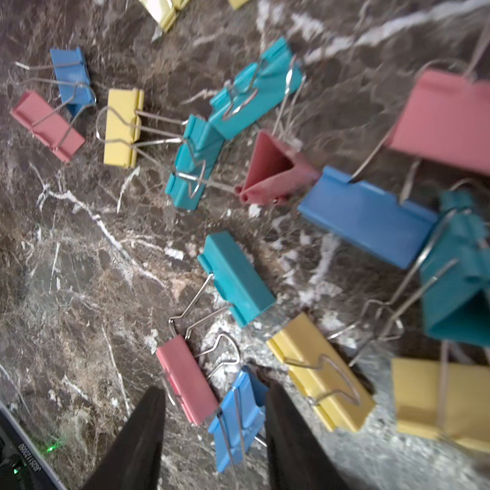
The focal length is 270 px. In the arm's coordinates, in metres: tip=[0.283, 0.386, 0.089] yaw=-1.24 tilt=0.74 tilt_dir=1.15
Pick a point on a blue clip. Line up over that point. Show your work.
Blue clip: pixel (238, 419)
Where the gripper would land: (278, 347)
Gap right in the picture ~ -0.022 m
Gap up in the picture ~ -0.041 m
Picture right, in the arm's axes = (cos(yaw), sin(yaw)) = (cos(-1.24), sin(-1.24)) = (0.325, -0.946)
Picture up, in the arm's axes = (-sin(yaw), cos(yaw)) = (0.946, 0.325)
Move = gap right * picture right + gap up * picture up = -0.022 * (0.325, -0.946) + (-0.041) * (0.946, 0.325) = (-0.046, 0.007) m
Target = tip + move = (0.283, 0.386) + (-0.046, 0.007) = (0.237, 0.393) m
Distance to move = sqrt((-0.046)**2 + 0.007**2) = 0.047 m
Lined up to begin with (within 0.02 m)? 0.047 >= 0.02, so no
